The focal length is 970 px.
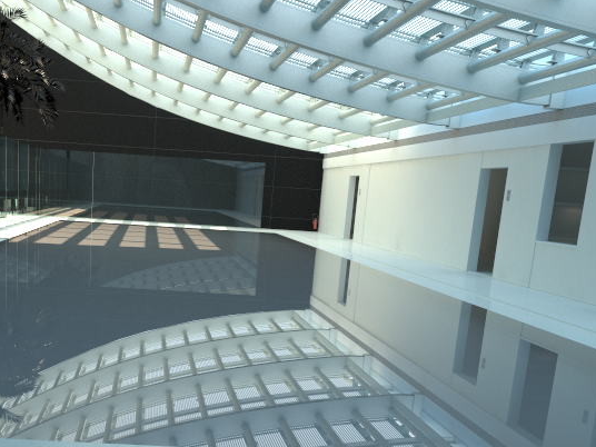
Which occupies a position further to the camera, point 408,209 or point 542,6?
point 408,209

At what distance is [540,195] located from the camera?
19649mm

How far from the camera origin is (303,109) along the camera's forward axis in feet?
101

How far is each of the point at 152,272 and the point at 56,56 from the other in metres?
26.7

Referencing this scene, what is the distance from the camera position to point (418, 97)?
2504cm

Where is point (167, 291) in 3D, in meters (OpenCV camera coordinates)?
(-1.90, 0.96, 14.40)

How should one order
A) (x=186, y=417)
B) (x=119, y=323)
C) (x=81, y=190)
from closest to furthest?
1. (x=186, y=417)
2. (x=119, y=323)
3. (x=81, y=190)

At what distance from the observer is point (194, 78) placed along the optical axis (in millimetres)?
30269

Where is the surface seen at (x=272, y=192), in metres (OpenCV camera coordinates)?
(-1.09, -1.25, 43.50)

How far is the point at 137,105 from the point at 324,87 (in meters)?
19.4

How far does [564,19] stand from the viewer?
12796 mm

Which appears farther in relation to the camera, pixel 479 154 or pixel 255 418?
pixel 479 154

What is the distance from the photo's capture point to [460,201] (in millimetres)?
24433

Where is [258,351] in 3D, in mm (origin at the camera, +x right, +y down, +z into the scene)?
(-364, 1199, 9394)

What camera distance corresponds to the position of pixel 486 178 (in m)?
23.3

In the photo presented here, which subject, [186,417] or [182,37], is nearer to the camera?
[186,417]

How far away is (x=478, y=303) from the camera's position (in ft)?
52.8

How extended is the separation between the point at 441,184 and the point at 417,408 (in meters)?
19.3

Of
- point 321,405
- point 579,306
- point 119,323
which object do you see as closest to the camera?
point 321,405

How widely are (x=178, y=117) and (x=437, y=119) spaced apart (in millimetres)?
20490

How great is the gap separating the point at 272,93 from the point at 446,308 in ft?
54.9

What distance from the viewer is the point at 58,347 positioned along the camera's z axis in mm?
8740

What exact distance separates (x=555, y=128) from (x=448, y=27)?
3356 mm
